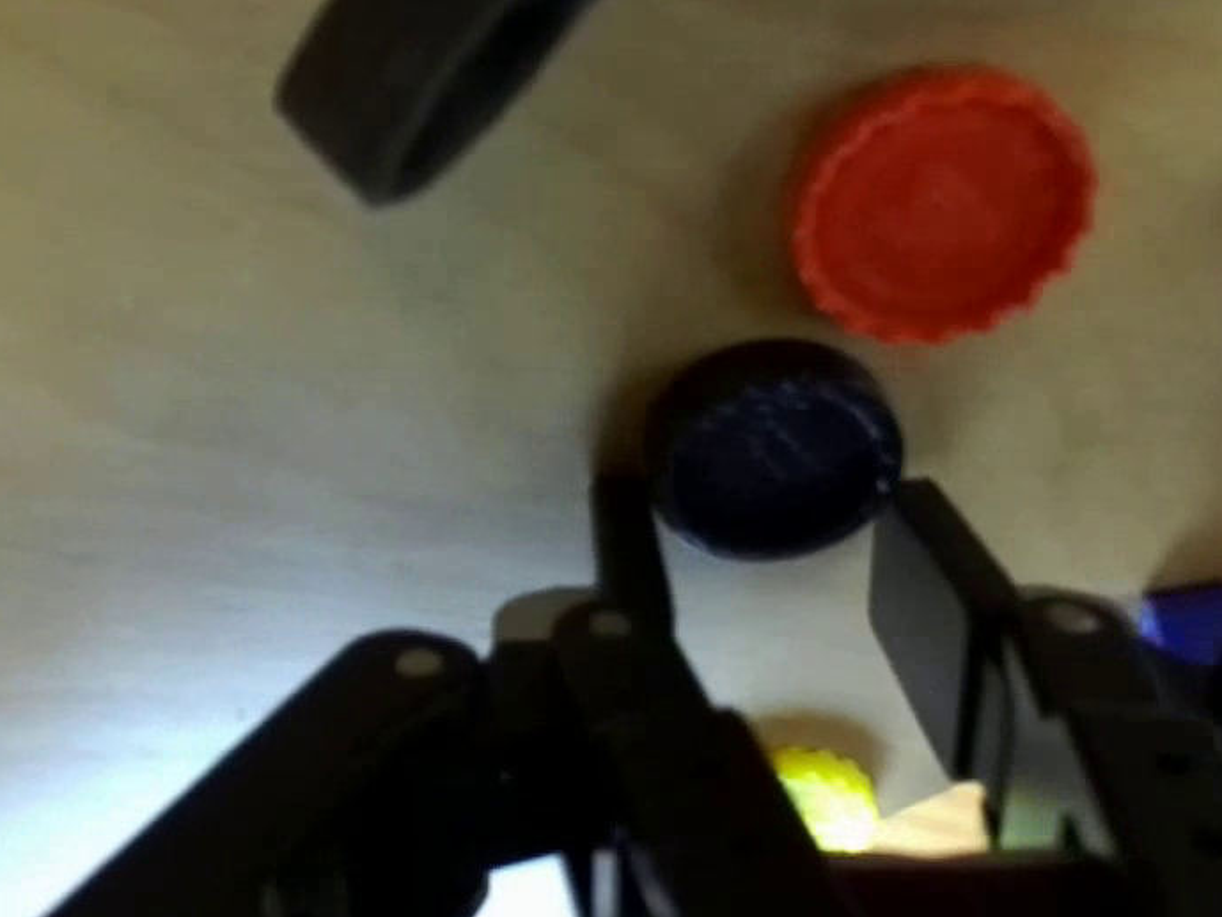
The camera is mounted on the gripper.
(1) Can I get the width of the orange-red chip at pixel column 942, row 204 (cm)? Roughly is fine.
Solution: About 3 cm
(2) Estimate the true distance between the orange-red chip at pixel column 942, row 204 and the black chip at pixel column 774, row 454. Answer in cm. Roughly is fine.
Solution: About 4 cm
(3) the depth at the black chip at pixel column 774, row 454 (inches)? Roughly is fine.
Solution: About 6 in
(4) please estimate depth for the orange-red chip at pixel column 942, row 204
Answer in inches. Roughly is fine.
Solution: About 5 in
